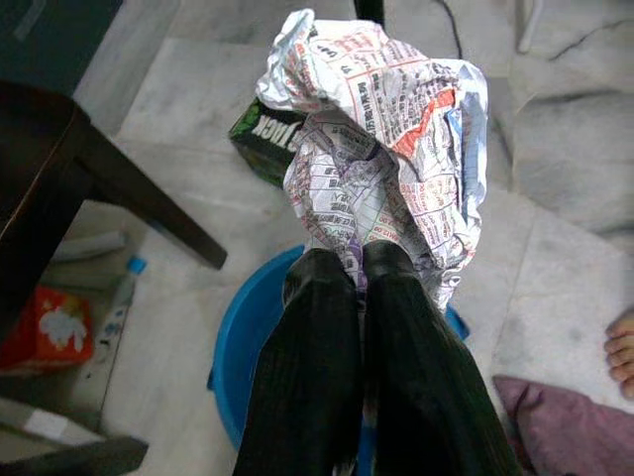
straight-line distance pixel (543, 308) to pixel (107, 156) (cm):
64.9
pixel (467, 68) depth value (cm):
11.0
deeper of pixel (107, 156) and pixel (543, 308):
pixel (543, 308)
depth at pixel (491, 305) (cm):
64.3
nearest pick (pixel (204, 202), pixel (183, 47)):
pixel (204, 202)
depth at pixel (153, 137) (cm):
82.9
